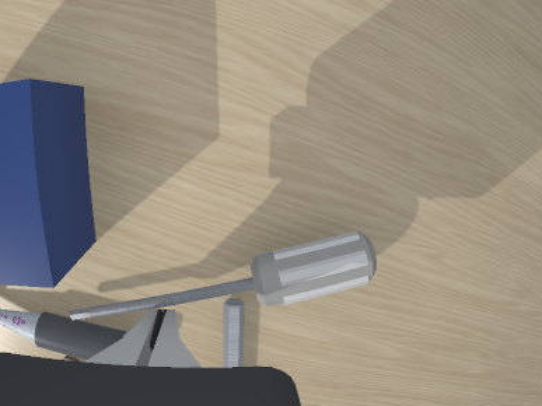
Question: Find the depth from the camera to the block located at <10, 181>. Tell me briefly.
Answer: Around 9.6 centimeters.

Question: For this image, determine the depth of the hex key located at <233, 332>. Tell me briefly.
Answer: 16.0 centimeters, roughly.

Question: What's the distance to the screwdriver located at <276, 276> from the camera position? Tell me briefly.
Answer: Somewhere near 14.2 centimeters.

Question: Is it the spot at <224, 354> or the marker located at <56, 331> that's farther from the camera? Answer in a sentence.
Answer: The spot at <224, 354> is farther.

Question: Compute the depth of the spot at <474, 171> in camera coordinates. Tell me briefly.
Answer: Roughly 16.6 centimeters.

